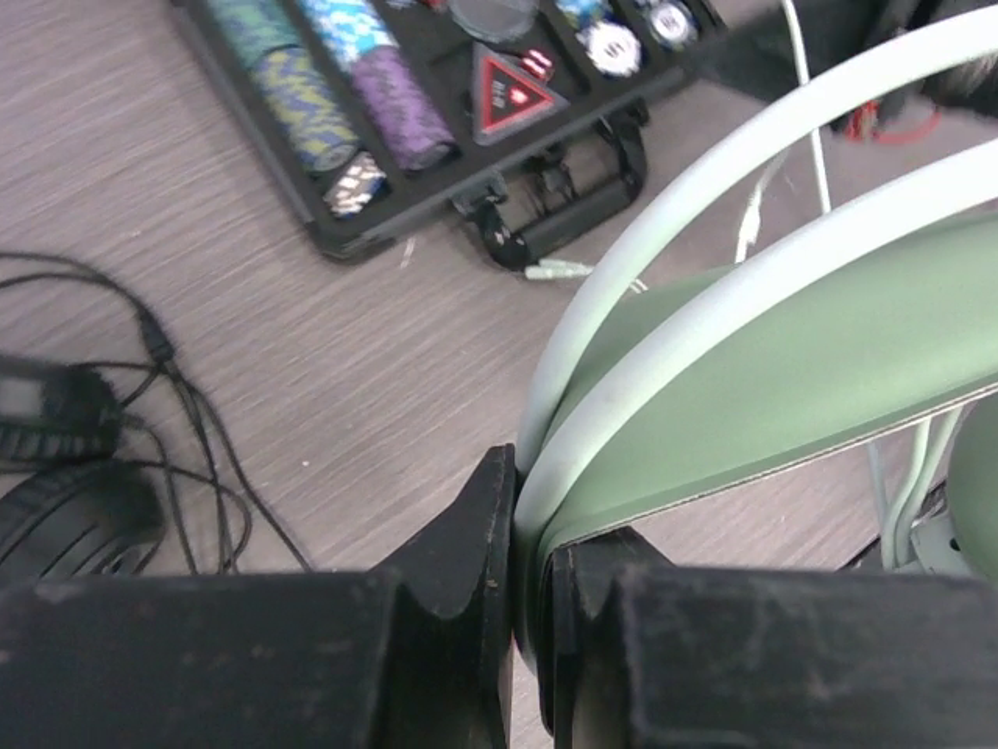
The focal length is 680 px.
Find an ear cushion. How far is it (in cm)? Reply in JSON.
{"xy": [86, 498], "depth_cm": 34.1}
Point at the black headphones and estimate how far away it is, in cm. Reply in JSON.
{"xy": [3, 412], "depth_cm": 32.8}
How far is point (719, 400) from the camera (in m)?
0.090
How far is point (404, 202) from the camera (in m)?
0.425
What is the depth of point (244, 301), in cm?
44.9
